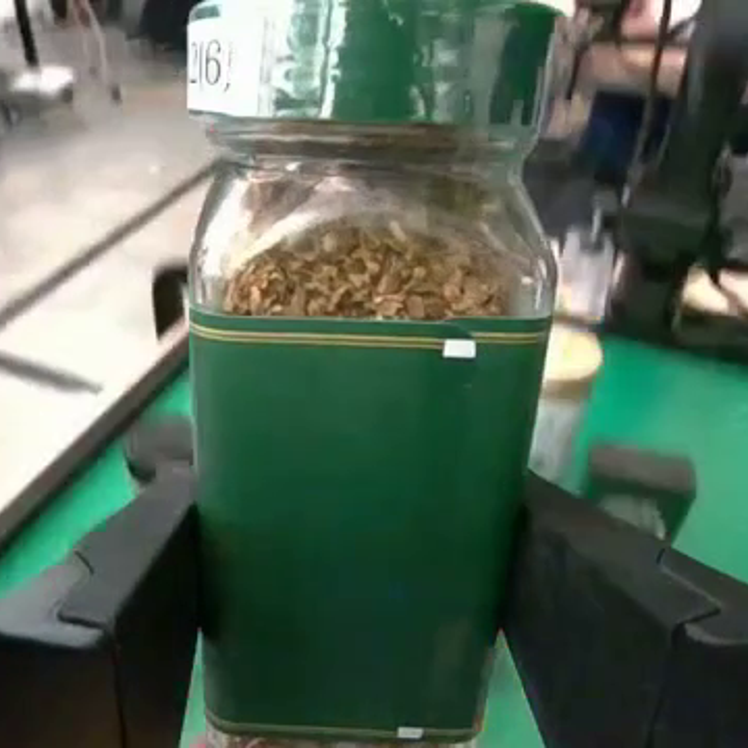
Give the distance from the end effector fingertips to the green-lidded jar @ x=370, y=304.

4.4cm

